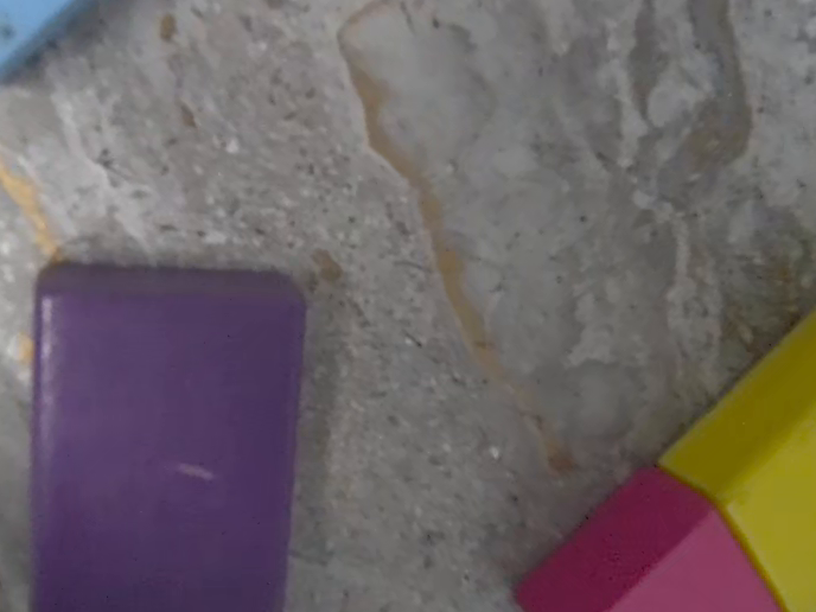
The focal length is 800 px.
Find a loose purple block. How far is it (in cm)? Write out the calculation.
Pixel: (163, 541)
Edges: (32, 541), (290, 548)
Span in pixels = √((290 − 32)² + (548 − 541)²) = 258 px
Actual span ≈ 3.0 cm
Depth = focal length × actual span ÷ span in pixels = 800 × 3.0 ÷ 258 = 9.3 cm
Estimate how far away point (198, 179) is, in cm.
9.7
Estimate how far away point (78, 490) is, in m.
0.09
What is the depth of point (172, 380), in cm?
9.0
